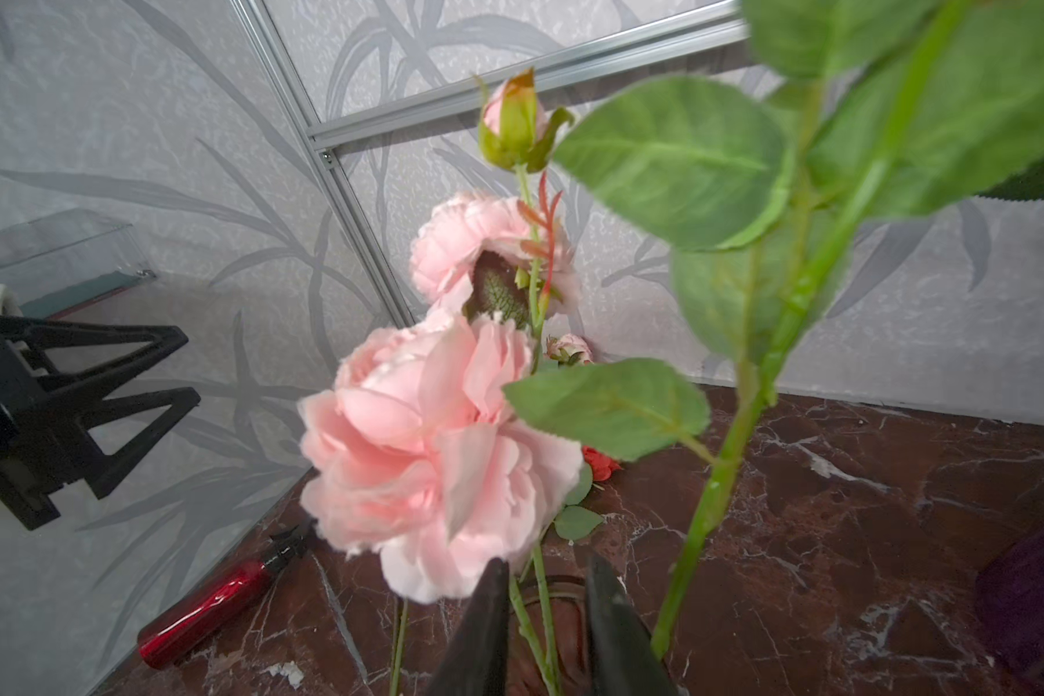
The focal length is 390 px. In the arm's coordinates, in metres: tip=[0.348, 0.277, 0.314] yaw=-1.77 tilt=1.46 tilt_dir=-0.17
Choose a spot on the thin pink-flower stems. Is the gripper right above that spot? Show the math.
Thin pink-flower stems: at (546, 596)
Where the gripper would land: (537, 575)
Gap right in the image ≈ -0.021 m (measured in the arm's xy plane; from this camera angle, the point appears right of the landing spot)
Gap up in the image ≈ 0.042 m (measured in the arm's xy plane; from this camera angle, the point appears below the landing spot)
Image right, in the arm's axes = (cos(yaw), sin(yaw)) = (cos(-1.77), sin(-1.77)) = (-0.198, -0.980)
Image up, in the arm's axes = (-sin(yaw), cos(yaw)) = (0.980, -0.198)
Move = gap right × image right + gap up × image up = -0.021 × (-0.198, -0.980) + 0.042 × (0.980, -0.198) = (0.045, 0.012) m
Goal = tip + move = (0.348, 0.277) + (0.045, 0.012) = (0.393, 0.289) m
Distance to move = √(0.045² + 0.012²) = 0.047 m
Lined up (within 0.02 m)? 0.047 ≥ 0.02, so no
